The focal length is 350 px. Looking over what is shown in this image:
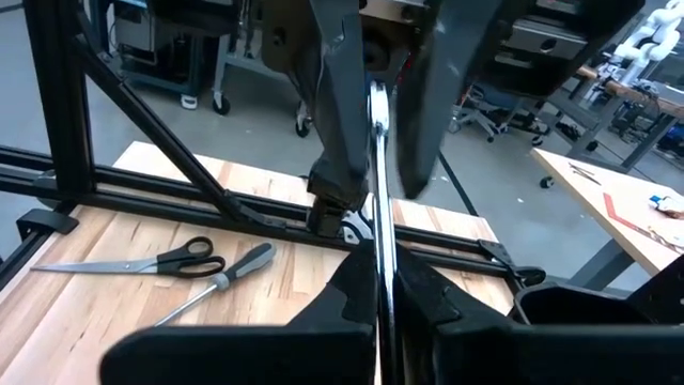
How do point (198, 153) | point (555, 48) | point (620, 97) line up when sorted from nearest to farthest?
1. point (555, 48)
2. point (198, 153)
3. point (620, 97)

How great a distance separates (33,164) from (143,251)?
226mm

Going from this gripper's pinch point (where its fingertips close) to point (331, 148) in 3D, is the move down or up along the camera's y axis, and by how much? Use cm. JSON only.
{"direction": "up", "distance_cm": 3.3}

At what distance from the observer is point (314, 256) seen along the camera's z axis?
0.548 m

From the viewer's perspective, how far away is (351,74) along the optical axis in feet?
0.342

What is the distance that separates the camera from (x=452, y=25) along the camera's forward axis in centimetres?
10.6

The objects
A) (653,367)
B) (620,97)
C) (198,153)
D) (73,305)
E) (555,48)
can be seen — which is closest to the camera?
(653,367)

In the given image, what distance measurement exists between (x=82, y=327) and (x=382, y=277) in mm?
418

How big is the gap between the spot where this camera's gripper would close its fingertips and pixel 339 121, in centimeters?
4.2

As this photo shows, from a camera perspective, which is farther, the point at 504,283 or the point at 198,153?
the point at 198,153

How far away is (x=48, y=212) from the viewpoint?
1.477 feet

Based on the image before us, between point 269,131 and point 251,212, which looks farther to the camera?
point 269,131

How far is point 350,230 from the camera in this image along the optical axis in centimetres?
58.2

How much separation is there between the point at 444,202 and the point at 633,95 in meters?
1.751

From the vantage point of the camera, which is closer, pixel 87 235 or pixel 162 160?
pixel 87 235

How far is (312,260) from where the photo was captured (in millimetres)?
540

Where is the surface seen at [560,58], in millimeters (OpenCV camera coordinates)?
(96, -60, 151)

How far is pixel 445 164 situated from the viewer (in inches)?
112.83

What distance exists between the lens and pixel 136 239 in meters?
0.470

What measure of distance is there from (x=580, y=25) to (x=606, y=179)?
148.0 cm

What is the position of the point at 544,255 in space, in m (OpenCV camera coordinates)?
(1.316, 0.398, 2.245)

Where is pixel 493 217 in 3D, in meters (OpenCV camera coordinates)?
(1.053, 0.165, 2.421)

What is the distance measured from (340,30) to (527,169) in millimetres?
3753

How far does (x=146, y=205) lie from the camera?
19.73 inches

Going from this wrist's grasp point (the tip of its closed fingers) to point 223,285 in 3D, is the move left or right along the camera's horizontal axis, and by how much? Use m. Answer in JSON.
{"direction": "left", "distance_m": 0.164}

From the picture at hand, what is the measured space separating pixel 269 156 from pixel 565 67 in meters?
2.059

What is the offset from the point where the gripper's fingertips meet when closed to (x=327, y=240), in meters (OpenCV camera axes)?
(-0.037, 0.057, 0.457)
